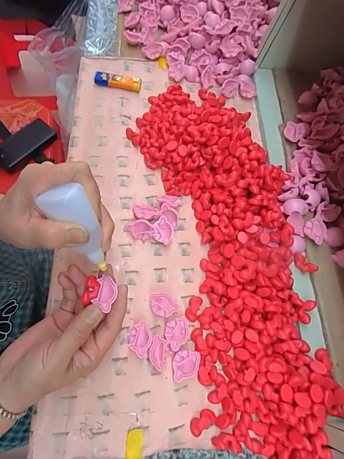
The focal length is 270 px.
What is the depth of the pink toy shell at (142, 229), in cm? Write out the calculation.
Endpoints: (127, 230), (153, 230)
Real size ≈ 3.6 cm
Size in pixels = 153 - 127 = 26 px
Depth = focal length · real size / size in pixels = 270 · 3.6 / 26 = 37.4 cm
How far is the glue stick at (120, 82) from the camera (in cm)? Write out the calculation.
Endpoints: (94, 77), (141, 86)
Real size ≈ 8.0 cm
Size in pixels = √((141 - 94)² + (86 - 77)²) = 48 px
Depth = focal length · real size / size in pixels = 270 · 8.0 / 48 = 45.0 cm
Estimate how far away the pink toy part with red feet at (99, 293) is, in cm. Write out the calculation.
Endpoints: (111, 276), (99, 308)
Real size ≈ 3.6 cm
Size in pixels = √((111 - 99)² + (308 - 276)²) = 34 px
Depth = focal length · real size / size in pixels = 270 · 3.6 / 34 = 28.6 cm
